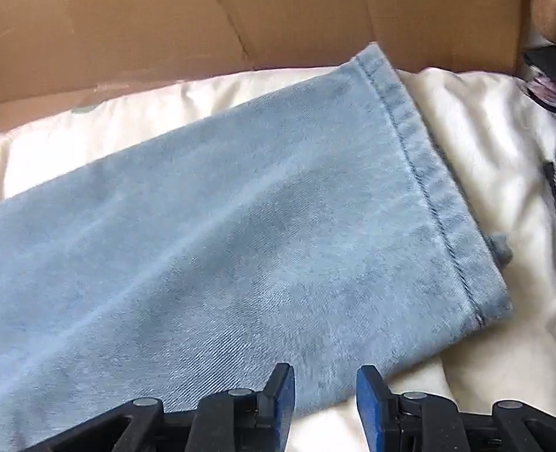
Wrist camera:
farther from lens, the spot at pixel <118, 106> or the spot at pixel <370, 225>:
the spot at pixel <118, 106>
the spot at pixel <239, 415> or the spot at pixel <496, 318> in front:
the spot at pixel <239, 415>
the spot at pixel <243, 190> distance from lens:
11.3 inches
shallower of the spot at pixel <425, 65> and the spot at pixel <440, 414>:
the spot at pixel <440, 414>
